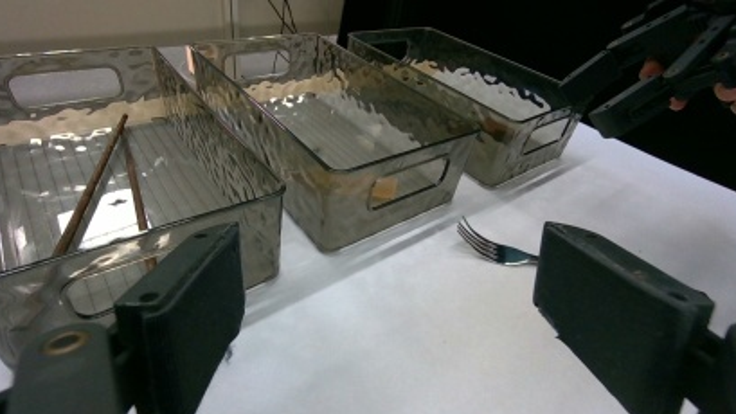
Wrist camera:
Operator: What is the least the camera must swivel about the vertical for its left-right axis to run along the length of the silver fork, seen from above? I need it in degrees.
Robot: 37°.
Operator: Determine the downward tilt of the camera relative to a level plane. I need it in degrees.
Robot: 38°.
